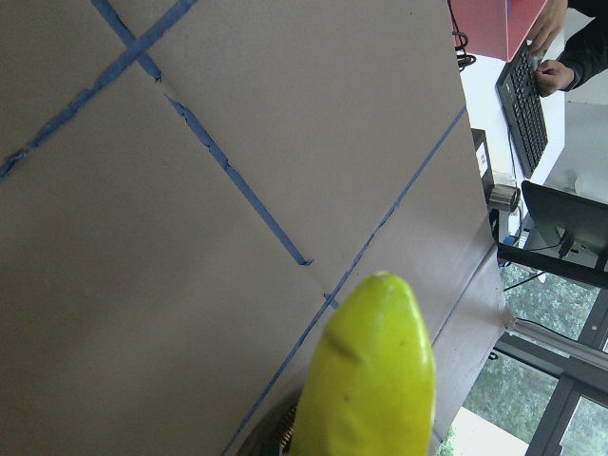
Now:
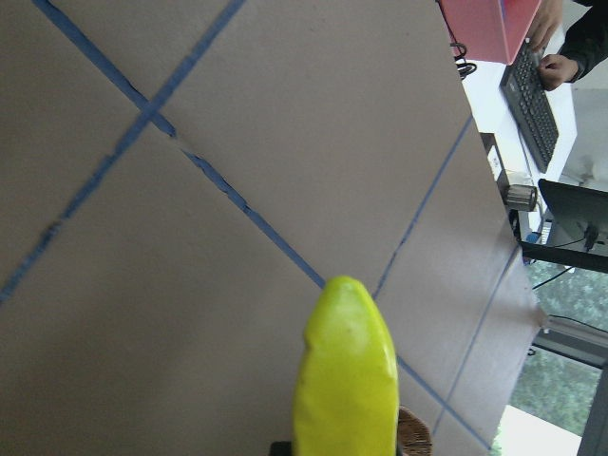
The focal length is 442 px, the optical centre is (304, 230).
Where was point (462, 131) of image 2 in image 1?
[453, 122]
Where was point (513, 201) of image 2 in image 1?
[495, 201]
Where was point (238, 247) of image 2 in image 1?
[215, 205]
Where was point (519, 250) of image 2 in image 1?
[495, 249]
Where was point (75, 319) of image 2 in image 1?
[37, 255]
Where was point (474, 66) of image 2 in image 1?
[473, 58]
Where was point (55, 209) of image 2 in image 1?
[26, 137]
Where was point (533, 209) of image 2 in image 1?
[513, 211]
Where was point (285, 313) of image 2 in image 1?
[256, 279]
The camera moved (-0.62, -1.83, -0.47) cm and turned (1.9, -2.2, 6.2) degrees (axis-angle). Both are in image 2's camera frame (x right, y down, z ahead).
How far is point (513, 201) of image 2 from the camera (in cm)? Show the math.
Match in image 1: (495, 201)
Lens distortion: small
With the camera's turn undone = (495, 201) rotated by (-1.9, 2.2, -6.2) degrees = (511, 194)
Shift in y = 194 - 201 = -7 px, too small to triangulate
Depth by eye ≈ 99.2 cm
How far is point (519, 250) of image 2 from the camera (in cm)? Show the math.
Match in image 1: (495, 249)
Lens distortion: small
With the camera's turn undone = (495, 249) rotated by (-1.9, 2.2, -6.2) degrees = (517, 242)
Shift in y = 242 - 250 = -8 px, too small to triangulate
Depth by eye ≈ 103.1 cm
